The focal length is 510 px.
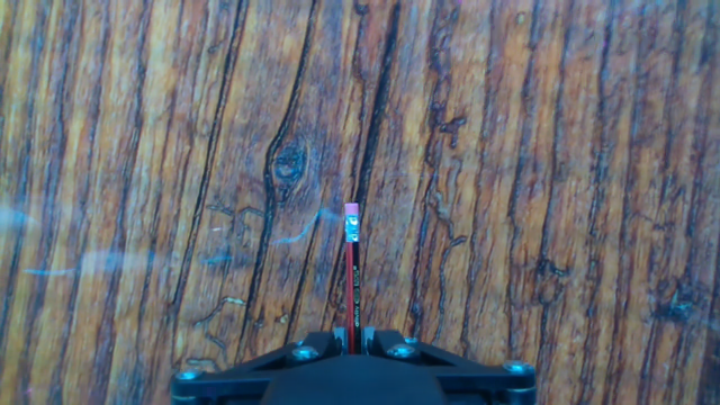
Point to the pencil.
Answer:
[351, 270]

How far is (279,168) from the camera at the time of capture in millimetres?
314

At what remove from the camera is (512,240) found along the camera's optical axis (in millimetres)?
309

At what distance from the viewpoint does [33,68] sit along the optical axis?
0.319 meters

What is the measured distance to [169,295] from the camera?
1.048ft

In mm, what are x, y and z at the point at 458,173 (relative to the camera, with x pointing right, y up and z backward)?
(58, 15, -310)

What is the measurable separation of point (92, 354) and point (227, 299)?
9.3 cm

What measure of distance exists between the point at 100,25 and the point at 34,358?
0.214 meters

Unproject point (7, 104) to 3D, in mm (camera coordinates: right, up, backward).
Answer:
(-224, 59, -320)

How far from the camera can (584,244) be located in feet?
1.009

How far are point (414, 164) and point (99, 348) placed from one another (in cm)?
22.9

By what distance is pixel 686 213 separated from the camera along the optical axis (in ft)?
0.998

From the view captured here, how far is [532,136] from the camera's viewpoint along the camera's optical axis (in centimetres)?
30.7

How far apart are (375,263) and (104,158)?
7.15 inches

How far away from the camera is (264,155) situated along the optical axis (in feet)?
1.032
